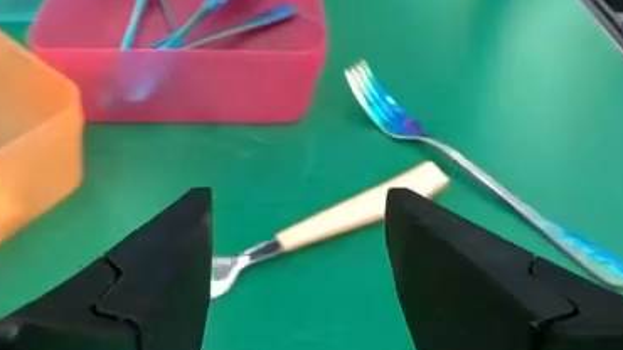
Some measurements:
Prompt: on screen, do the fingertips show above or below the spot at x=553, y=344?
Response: Above

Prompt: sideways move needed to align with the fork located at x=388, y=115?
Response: Right by 85mm

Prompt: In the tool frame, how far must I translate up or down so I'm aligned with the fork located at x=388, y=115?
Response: Down by 72mm

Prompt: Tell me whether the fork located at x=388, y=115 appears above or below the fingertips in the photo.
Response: Above

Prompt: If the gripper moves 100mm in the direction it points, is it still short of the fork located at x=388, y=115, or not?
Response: Yes

